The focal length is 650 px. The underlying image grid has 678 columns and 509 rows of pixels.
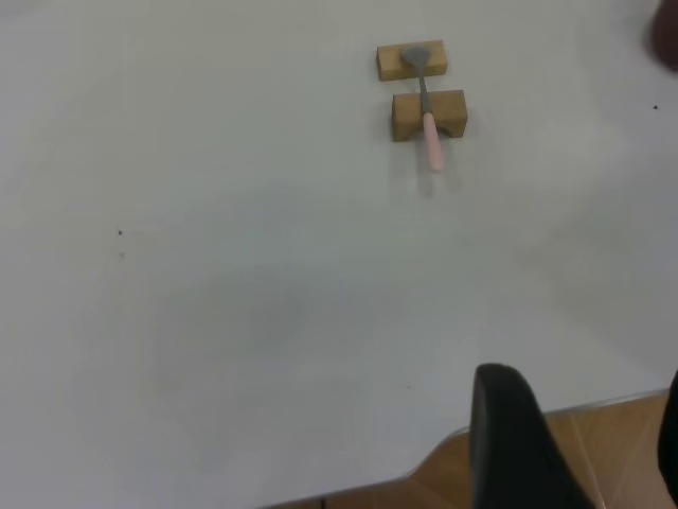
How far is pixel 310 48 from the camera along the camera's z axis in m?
0.637

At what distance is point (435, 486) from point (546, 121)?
0.337 m

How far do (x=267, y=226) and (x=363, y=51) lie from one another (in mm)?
213

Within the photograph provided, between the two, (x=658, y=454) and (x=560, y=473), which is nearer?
(x=560, y=473)

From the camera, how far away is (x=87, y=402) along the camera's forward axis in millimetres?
481

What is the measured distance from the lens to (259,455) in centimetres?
46.1

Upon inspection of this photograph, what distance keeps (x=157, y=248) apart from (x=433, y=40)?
33.2 centimetres

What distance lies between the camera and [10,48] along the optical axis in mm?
645

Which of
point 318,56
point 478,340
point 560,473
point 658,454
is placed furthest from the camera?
point 318,56

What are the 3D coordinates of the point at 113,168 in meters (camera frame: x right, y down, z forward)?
(-0.205, -0.083, 0.576)

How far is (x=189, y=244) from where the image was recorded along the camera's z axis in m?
0.540

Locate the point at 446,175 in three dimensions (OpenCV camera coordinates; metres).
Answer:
(0.087, -0.076, 0.566)

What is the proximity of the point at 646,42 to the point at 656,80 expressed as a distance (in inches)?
1.84

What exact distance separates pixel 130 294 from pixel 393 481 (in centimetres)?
25.0

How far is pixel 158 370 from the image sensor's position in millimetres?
491

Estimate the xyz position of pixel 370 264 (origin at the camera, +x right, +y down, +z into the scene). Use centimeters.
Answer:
(2.0, 0.2, 52.8)

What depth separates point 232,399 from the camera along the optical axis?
0.479 m

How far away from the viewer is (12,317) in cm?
51.4

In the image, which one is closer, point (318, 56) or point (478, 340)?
point (478, 340)

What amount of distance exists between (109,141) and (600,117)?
443 millimetres

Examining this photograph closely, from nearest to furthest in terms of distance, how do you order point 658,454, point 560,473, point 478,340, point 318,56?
point 560,473 < point 658,454 < point 478,340 < point 318,56

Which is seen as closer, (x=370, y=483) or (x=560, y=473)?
(x=560, y=473)

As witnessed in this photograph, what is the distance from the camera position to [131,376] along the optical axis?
1.604ft
